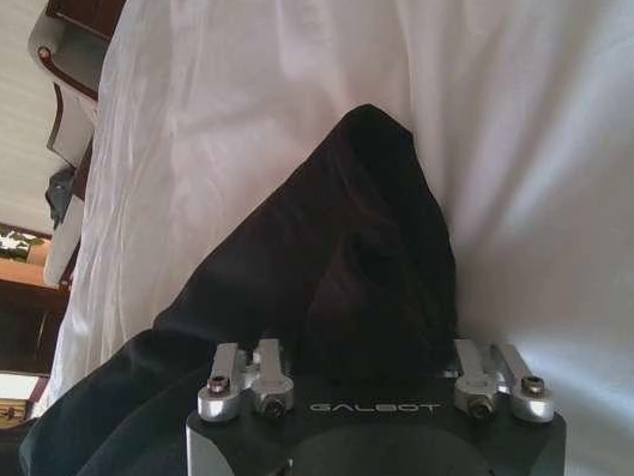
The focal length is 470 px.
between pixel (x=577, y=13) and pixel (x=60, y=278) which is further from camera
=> pixel (x=60, y=278)
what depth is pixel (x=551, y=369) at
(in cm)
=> 13 cm
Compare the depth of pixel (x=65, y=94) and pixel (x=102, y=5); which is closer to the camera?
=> pixel (x=102, y=5)
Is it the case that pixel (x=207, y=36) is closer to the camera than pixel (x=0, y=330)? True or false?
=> true
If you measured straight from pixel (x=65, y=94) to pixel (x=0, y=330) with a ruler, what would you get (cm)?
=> 233 cm
